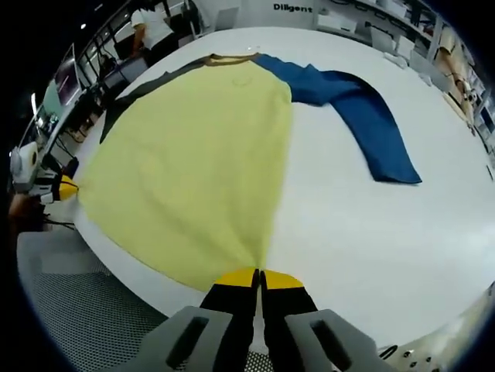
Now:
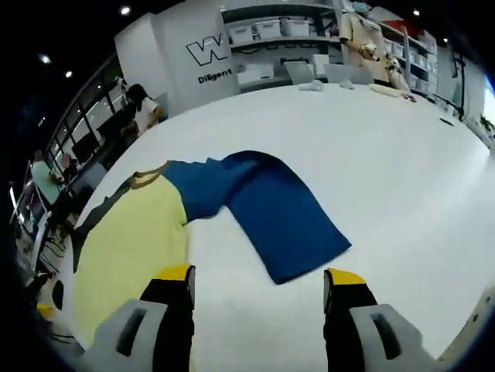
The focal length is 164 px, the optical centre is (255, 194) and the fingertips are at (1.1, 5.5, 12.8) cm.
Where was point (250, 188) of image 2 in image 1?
[352, 102]
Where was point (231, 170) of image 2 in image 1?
[334, 81]
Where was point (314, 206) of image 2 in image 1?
[399, 140]
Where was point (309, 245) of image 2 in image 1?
[396, 163]
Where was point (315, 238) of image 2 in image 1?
[400, 162]
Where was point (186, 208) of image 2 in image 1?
[292, 89]
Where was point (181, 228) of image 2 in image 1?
[288, 102]
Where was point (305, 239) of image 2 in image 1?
[394, 158]
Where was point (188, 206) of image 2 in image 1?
[293, 89]
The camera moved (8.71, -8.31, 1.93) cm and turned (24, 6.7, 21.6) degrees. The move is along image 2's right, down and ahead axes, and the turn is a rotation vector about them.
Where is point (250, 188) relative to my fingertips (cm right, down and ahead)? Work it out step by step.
Match in image 1: (352, 102)
Lens distortion: too large to triangulate
Estimated depth: about 24.0 cm
Right of the camera = (x - centre x) * depth / focal length = (250 - 255) * 24.0 / 164 = -0.7 cm
Down from the camera = (y - centre y) * depth / focal length = (188 - 194) * 24.0 / 164 = -0.9 cm
From the fingertips = (right, down, depth) - fingertips = (-0.7, -0.9, 24.0) - (1.1, 5.5, 12.8) = (-1.8, -6.4, 11.2) cm
Between the fingers? no
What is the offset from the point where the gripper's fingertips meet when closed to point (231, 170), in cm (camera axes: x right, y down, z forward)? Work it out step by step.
Match in image 1: (334, 81)
Lens distortion: too large to triangulate
Estimated depth: about 27.5 cm
Right of the camera = (x - centre x) * depth / focal length = (231 - 255) * 27.5 / 164 = -4.0 cm
Down from the camera = (y - centre y) * depth / focal length = (170 - 194) * 27.5 / 164 = -4.0 cm
From the fingertips = (right, down, depth) - fingertips = (-4.0, -4.0, 27.5) - (1.1, 5.5, 12.8) = (-5.1, -9.5, 14.7) cm
Between the fingers? no
